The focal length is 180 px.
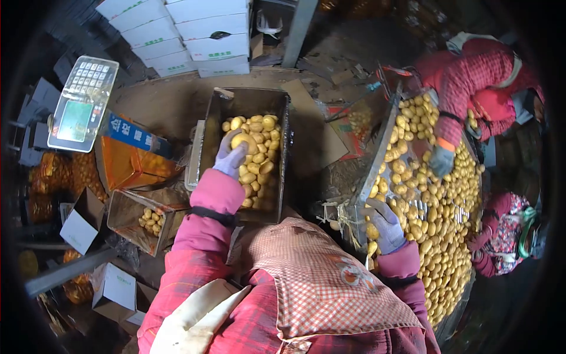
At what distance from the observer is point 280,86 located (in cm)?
121.8

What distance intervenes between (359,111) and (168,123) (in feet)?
4.438

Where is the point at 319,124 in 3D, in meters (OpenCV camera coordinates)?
(0.287, -0.342, 1.194)

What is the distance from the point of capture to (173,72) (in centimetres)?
109.8

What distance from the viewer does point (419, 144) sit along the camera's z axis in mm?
552

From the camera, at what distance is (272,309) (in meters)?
0.133

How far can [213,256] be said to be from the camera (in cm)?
26.3

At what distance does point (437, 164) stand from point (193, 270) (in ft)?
2.369

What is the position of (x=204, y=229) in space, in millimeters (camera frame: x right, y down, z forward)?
(-127, 97, 288)

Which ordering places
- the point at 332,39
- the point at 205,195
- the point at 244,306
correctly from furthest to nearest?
the point at 332,39
the point at 205,195
the point at 244,306

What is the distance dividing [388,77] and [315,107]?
0.553 m

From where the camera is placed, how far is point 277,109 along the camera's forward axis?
64.6 cm

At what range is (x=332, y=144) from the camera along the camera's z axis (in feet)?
3.934

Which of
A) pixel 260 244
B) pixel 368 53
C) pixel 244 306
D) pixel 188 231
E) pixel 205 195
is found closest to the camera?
pixel 244 306

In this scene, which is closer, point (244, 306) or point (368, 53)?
point (244, 306)

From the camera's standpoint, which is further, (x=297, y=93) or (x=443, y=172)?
(x=297, y=93)

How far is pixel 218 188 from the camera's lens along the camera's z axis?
33.1cm

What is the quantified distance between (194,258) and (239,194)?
16.4 centimetres

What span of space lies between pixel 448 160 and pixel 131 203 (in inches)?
50.31

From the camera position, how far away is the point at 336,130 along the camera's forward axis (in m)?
1.199

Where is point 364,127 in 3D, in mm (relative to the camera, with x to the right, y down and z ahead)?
(620, -329, 1156)

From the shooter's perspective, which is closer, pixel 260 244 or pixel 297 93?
pixel 260 244

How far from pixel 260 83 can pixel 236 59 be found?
0.288 metres
